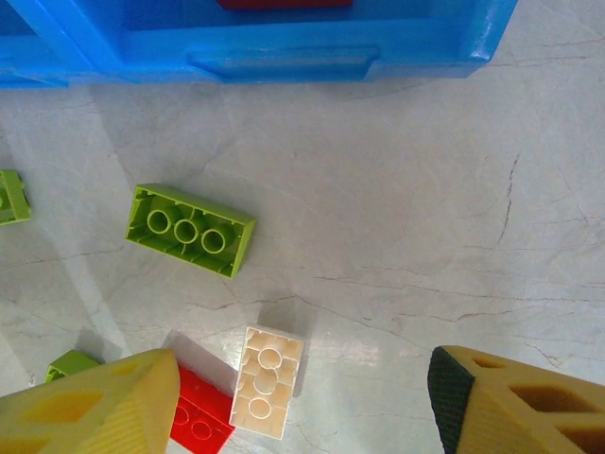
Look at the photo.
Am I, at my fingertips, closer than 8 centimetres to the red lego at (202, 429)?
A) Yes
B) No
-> B
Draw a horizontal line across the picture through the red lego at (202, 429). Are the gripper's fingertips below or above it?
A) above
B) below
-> A
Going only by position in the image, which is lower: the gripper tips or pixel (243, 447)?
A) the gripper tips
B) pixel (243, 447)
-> B
